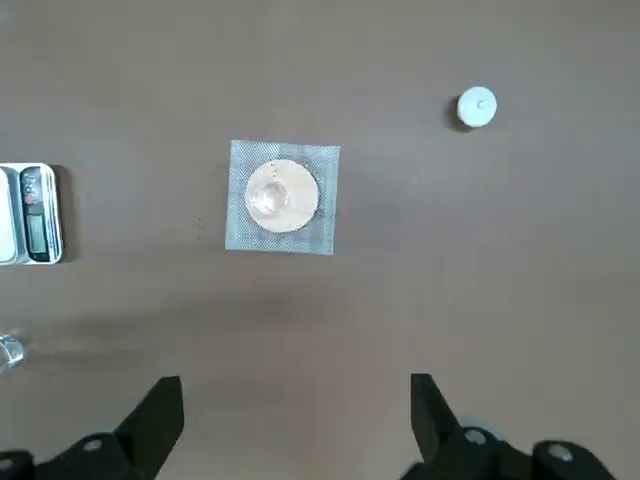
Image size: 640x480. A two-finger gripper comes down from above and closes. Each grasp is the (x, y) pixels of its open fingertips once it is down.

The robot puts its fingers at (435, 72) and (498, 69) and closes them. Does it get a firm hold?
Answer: No

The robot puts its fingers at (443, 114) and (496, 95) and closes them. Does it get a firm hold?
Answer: Yes

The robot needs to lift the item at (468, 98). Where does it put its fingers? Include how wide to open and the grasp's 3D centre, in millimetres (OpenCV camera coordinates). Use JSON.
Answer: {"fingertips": [[458, 88], [484, 132]], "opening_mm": 72, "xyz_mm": [210, -183, 540]}

